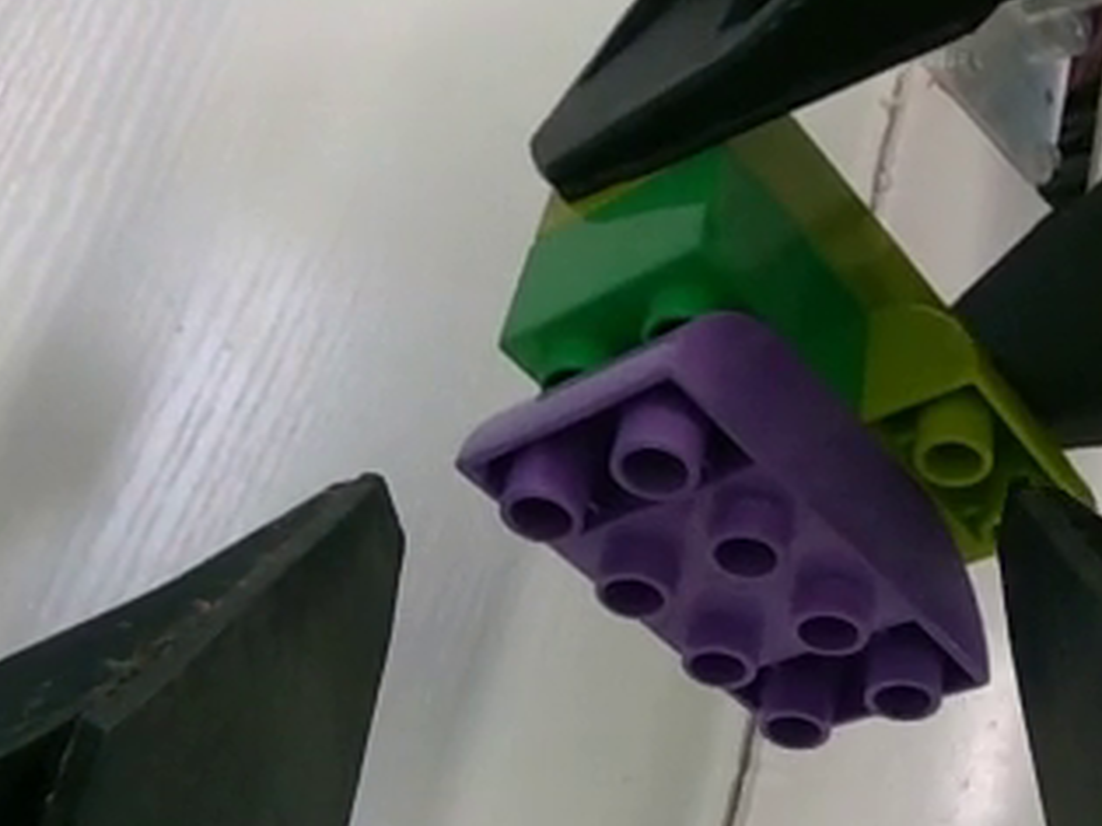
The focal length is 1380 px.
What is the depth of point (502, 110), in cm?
34.5
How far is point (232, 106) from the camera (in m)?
0.289
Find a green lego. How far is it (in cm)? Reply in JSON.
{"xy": [676, 246], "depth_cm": 15.3}
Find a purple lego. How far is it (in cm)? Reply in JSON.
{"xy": [729, 509], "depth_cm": 15.1}
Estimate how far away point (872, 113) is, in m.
0.468
